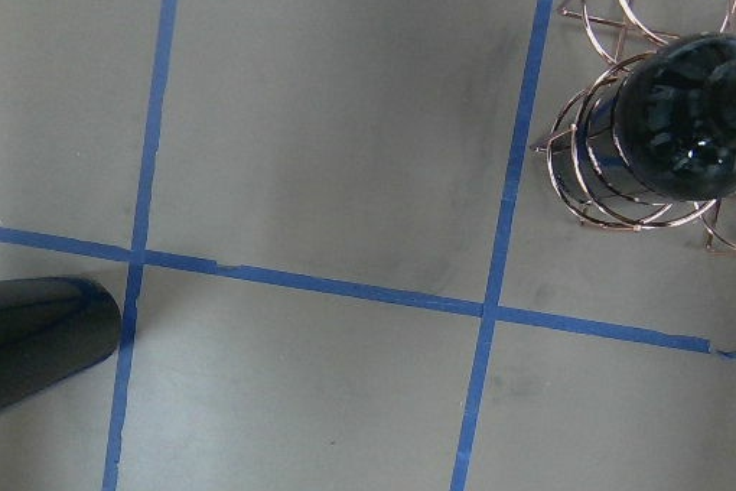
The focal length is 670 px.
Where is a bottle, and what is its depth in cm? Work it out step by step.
Pixel: (687, 127)
Edge pixels: (709, 35), (727, 194)
Size in the image = √((727 - 709)² + (194 - 35)²) = 160 px
Real size ≈ 6.7 cm
Depth = focal length · real size / size in the image = 670 · 6.7 / 160 = 28.1 cm
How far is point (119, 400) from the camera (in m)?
0.470
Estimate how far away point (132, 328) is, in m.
0.463
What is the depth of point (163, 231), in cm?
45.5
